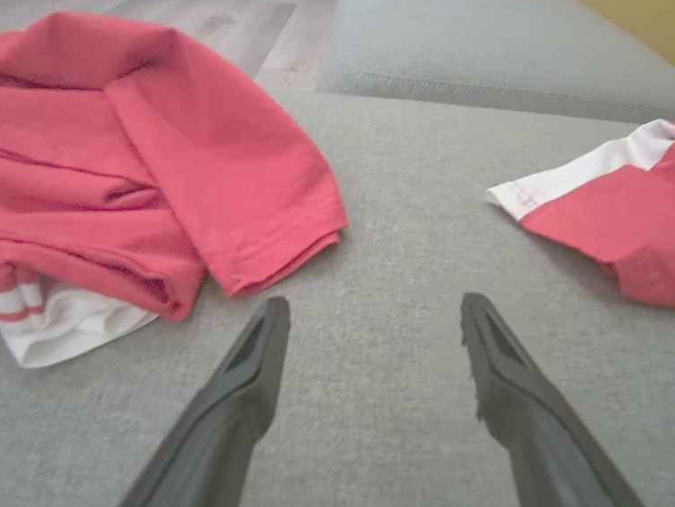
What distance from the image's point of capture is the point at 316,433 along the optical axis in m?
0.149

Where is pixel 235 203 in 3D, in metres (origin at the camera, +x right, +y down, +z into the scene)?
(-0.047, -0.023, 0.210)

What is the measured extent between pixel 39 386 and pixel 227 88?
0.151 m

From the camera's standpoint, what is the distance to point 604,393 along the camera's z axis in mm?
158

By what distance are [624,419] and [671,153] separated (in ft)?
0.642

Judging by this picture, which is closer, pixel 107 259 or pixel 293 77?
pixel 107 259

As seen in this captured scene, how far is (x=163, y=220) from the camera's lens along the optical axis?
19.3 centimetres

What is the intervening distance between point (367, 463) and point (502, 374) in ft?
0.275

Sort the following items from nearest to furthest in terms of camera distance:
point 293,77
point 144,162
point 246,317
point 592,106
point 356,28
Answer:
point 246,317, point 144,162, point 592,106, point 356,28, point 293,77

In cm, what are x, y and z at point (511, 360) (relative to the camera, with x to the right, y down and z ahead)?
(3.3, 2.0, 8.0)

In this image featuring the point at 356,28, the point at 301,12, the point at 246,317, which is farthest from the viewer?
the point at 301,12

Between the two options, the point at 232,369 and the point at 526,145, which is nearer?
the point at 232,369

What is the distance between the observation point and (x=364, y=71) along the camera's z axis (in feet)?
1.834

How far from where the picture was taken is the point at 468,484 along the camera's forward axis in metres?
0.137

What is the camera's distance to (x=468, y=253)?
0.702ft

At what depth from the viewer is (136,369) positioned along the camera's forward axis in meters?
0.166

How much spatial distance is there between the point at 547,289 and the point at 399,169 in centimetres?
11.9

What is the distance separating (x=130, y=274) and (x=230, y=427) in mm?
114

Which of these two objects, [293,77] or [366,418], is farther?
[293,77]

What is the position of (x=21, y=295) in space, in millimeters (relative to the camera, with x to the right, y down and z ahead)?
(-111, 15, 159)

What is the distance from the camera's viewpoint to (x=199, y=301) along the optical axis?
0.189 meters

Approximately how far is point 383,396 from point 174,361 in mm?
80

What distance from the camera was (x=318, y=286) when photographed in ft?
0.643
